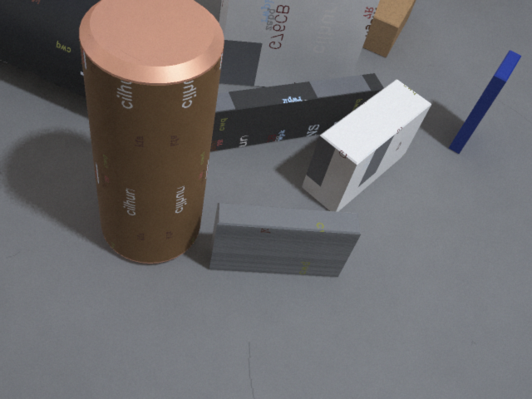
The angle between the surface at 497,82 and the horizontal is 89°.
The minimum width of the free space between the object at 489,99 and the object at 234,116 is 5.5cm.
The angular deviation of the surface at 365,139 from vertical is 90°.
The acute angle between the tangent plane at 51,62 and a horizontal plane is 82°.
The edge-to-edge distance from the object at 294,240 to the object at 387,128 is 2.9cm.
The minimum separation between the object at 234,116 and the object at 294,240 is 6.7cm.
